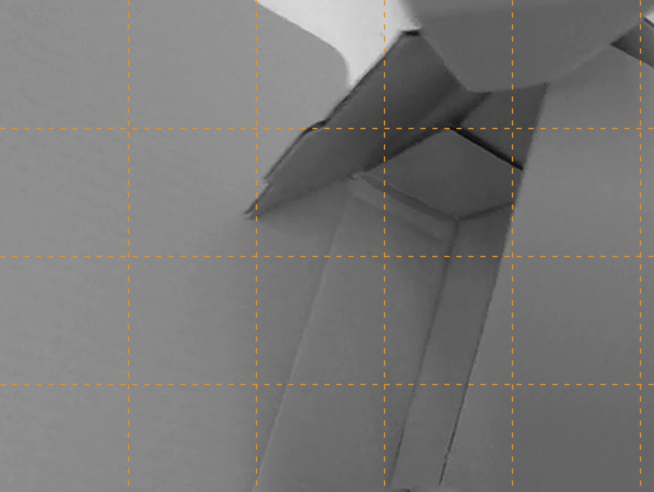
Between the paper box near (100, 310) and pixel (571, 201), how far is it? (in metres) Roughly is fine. 0.12 m
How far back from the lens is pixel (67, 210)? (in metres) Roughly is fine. 0.16 m
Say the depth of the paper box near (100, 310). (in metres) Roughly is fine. 0.16 m
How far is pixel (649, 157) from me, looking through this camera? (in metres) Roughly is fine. 0.11 m
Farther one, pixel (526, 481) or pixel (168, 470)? pixel (168, 470)
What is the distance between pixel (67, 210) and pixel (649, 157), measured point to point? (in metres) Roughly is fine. 0.13 m
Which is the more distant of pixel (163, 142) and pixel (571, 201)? pixel (163, 142)
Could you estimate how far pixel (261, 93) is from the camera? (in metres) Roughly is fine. 0.19 m
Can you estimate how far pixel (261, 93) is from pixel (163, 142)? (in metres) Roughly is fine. 0.03 m
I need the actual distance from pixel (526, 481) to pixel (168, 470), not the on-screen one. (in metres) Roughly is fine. 0.10 m
